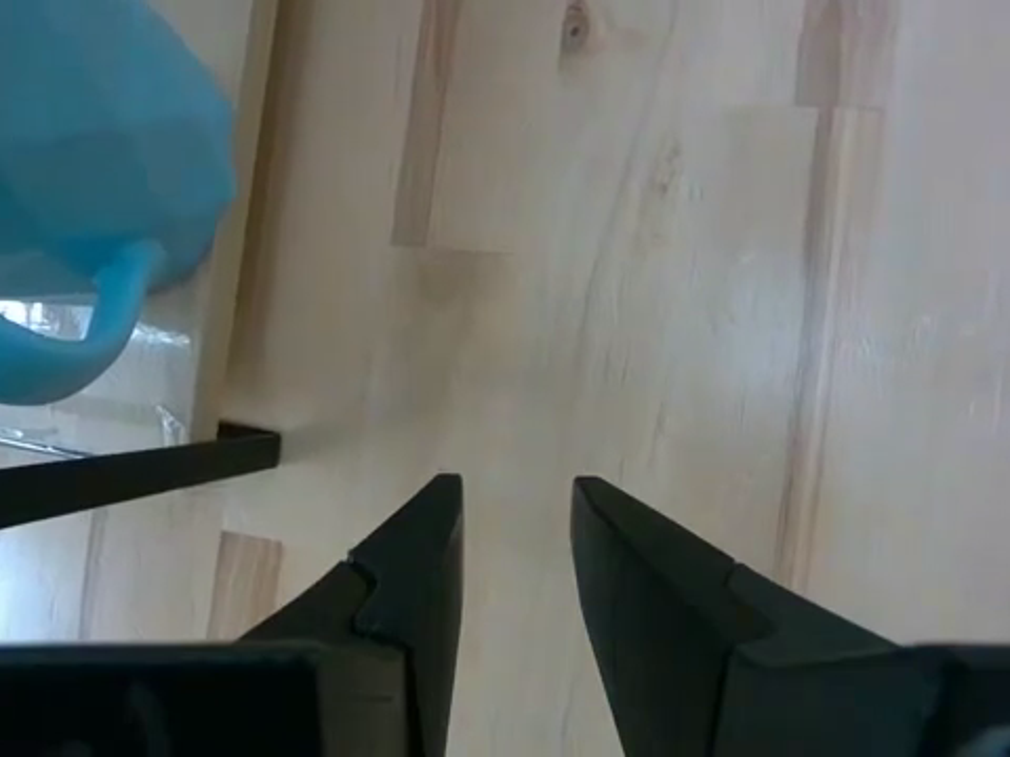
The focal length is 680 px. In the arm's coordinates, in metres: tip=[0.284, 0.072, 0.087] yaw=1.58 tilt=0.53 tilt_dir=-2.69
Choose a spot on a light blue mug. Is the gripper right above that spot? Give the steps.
Light blue mug: pixel (3, 127)
Spot straight below the gripper: (569, 489)
Offset right in the image ≈ -0.073 m
Offset up in the image ≈ 0.058 m
Image right, in the arm's axes = (cos(yaw), sin(yaw)) = (cos(1.58), sin(1.58)) = (-0.009, 1.000)
Image up, in the arm's axes = (-sin(yaw), cos(yaw)) = (-1.000, -0.009)
Move = offset right * image right + offset up * image up = -0.073 * (-0.009, 1.000) + 0.058 * (-1.000, -0.009) = (-0.057, -0.074) m
New position = tip + move = (0.284, 0.072) + (-0.057, -0.074) = (0.227, -0.002) m
Length of the move = sqrt((-0.057)^2 + (-0.074)^2) = 0.093 m
Lined up (within 0.02 m)? 0.093 >= 0.02, so no
